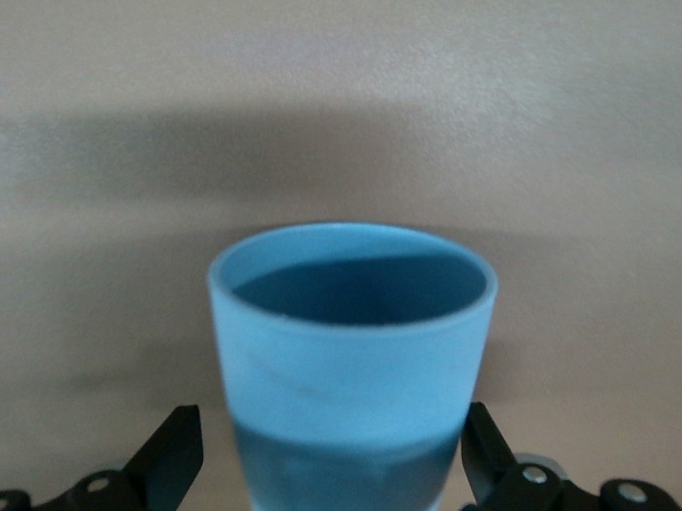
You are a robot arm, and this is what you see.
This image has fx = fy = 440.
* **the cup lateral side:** right
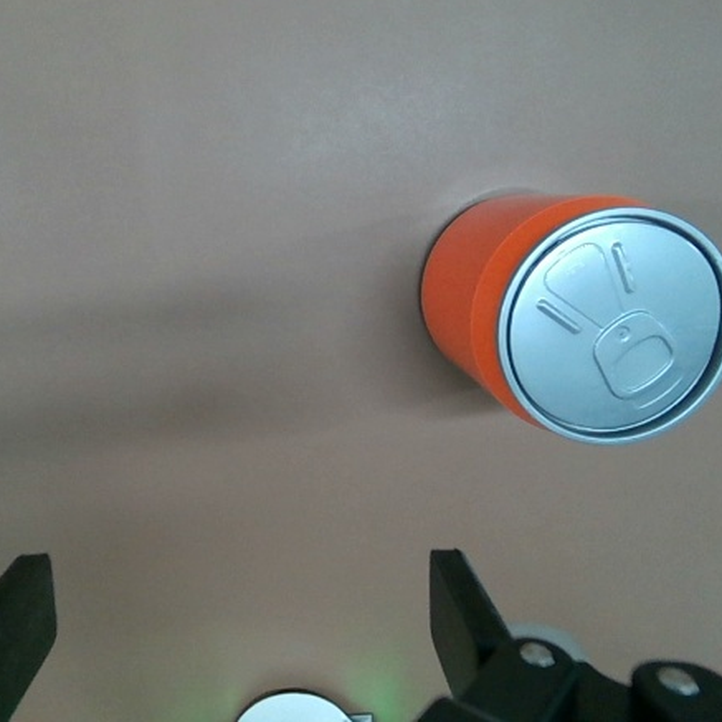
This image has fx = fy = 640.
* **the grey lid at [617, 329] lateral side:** right
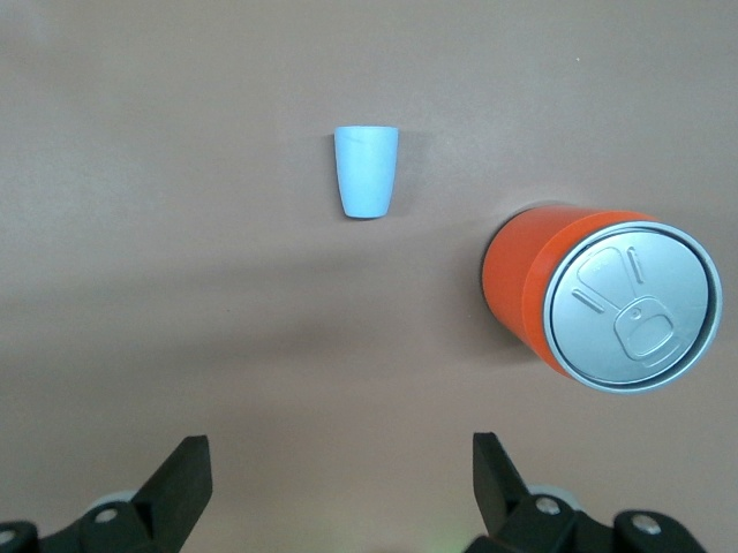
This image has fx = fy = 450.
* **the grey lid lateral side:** right
